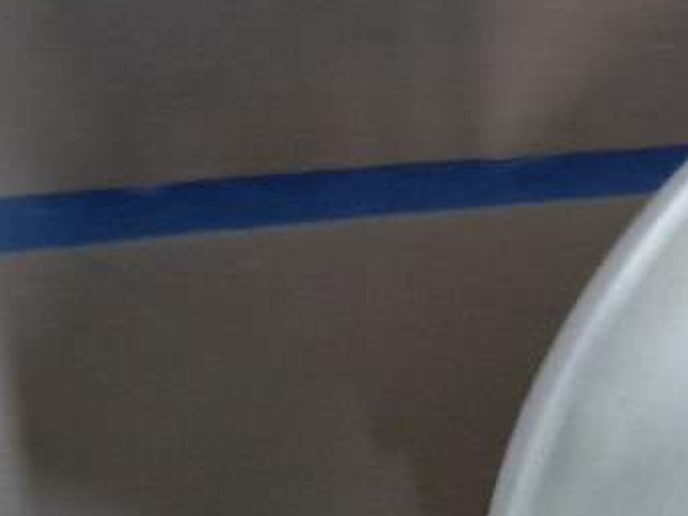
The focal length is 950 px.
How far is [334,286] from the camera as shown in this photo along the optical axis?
0.627ft

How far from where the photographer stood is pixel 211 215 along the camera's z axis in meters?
0.184

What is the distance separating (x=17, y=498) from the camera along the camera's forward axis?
7.15 inches

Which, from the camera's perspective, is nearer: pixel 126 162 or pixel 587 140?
pixel 126 162

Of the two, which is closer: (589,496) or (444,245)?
(589,496)

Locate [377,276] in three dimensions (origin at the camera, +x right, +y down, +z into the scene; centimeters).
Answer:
(0.7, 0.4, 19.3)

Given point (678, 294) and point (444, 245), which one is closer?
point (678, 294)

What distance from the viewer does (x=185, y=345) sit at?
186 mm

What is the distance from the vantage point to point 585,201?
0.203m

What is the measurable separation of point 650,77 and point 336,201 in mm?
73

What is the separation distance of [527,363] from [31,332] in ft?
0.333

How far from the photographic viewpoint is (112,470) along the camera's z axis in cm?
18.5

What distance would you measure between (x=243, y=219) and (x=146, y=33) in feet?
0.124

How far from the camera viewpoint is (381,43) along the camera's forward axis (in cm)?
18.8

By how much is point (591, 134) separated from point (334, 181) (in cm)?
5.7

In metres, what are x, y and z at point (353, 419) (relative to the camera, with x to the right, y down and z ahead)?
(0.002, 0.034, 0.195)

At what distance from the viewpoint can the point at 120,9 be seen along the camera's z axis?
0.176 meters

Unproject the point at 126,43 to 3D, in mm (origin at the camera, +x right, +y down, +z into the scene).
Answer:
(-39, -38, 177)

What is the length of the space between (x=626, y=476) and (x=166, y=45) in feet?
0.380

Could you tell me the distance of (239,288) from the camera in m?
0.187
